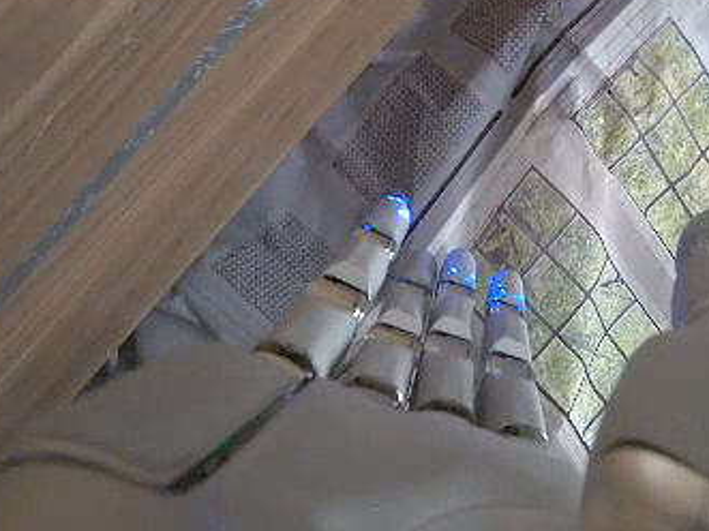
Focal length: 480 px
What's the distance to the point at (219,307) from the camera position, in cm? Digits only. 61.6
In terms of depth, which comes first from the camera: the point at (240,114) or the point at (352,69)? point at (240,114)
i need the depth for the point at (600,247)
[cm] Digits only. 49.0
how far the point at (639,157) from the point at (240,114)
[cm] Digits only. 41.0
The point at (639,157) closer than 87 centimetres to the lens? Yes
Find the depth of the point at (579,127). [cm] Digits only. 49.2
